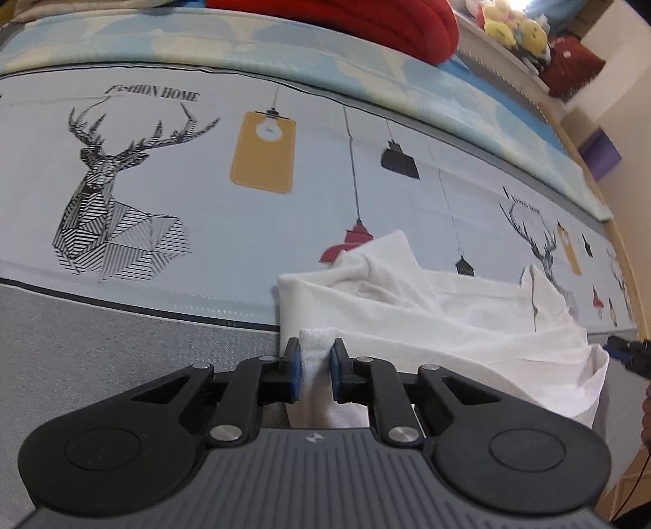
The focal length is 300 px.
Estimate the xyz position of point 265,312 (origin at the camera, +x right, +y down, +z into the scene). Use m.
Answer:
(-0.039, 0.031, 0.224)

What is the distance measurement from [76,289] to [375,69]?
565 mm

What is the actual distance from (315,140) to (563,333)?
1.403 feet

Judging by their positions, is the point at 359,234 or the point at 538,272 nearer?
the point at 359,234

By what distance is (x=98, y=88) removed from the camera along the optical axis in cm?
25.4

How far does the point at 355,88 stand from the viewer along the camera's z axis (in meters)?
0.39

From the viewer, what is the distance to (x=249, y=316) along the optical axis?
219 mm

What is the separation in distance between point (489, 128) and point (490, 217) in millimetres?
314

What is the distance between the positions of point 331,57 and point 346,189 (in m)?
0.31

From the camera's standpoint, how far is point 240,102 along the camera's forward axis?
0.31 metres

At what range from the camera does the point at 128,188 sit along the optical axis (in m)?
0.22

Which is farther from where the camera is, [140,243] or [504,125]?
[504,125]

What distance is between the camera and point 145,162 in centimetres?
23.9

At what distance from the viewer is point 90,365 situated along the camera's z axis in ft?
0.53

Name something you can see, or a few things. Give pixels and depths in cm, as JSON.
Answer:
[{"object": "printed grey-blue bed cover", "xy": [162, 203], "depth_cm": 23.0}, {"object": "small white garment", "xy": [440, 321], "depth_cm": 24.0}]

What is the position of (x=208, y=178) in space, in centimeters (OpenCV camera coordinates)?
(-9.9, -8.6, 25.6)

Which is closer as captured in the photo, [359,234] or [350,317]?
[350,317]

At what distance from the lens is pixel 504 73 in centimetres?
93.1
